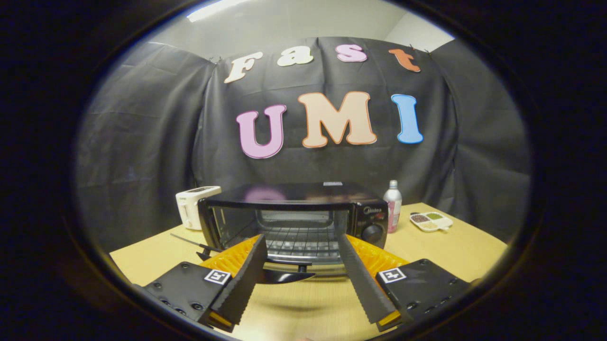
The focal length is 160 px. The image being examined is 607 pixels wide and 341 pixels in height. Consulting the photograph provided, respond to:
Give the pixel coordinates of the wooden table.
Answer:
[455,251]

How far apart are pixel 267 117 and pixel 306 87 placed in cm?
27.5

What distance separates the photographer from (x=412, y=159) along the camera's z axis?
64.0 centimetres

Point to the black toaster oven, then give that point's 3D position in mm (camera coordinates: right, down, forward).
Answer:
(365, 213), at (86, 61, 211)

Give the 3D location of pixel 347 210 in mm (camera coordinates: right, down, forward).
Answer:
(59, 57, 221)

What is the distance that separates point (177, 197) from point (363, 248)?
620 millimetres

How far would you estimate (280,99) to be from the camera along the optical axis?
0.704m

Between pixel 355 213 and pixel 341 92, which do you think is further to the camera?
pixel 341 92

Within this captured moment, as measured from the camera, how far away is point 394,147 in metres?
0.644

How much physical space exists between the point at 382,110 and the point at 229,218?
0.784 m

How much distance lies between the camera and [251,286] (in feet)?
0.253

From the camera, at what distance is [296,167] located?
730 millimetres

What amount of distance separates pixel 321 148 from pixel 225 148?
1.797ft

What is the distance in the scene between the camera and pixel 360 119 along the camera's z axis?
648mm

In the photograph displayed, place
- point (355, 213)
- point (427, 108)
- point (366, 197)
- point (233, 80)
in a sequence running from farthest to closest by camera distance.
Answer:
point (233, 80) → point (427, 108) → point (366, 197) → point (355, 213)

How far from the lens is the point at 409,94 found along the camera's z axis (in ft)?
1.884

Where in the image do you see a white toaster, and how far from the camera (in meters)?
(192, 205), 0.431 meters

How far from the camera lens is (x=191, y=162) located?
796 mm

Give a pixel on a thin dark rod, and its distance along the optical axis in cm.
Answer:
(190,240), 37.8 cm

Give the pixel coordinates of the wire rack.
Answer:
[296, 234]

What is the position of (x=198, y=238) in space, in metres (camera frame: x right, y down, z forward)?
(-0.383, 0.248, 0.404)

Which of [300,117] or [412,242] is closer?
[412,242]

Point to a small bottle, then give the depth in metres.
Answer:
(392, 204), 0.425 metres
